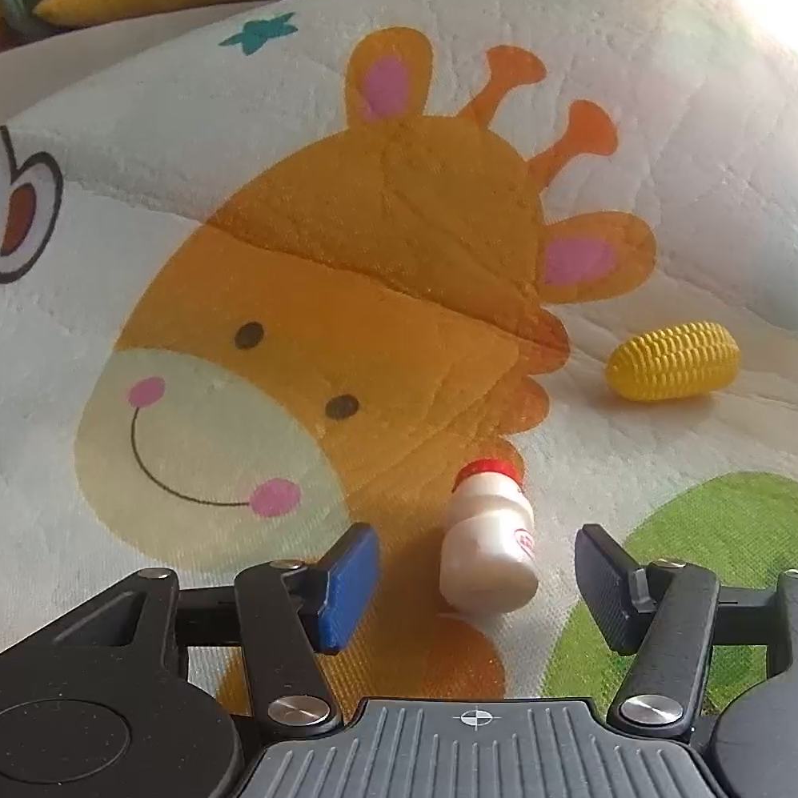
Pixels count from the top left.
In a per-half count of items, which half's total, right or left, does the yellow toy corn add to?
a: right
b: left
a
Is it true that the yellow toy corn is closer to the camera than the small white yogurt bottle at pixel 489,547?
a: yes
b: no
b
Which side of the frame, right or left, would you cut away to lose the yellow toy corn while keeping the small white yogurt bottle at pixel 489,547?
a: left
b: right
b
If each object's y is its pixel distance from the top edge of the image, which is nearer zero, the yellow toy corn or the small white yogurt bottle at pixel 489,547?
a: the yellow toy corn
b: the small white yogurt bottle
a
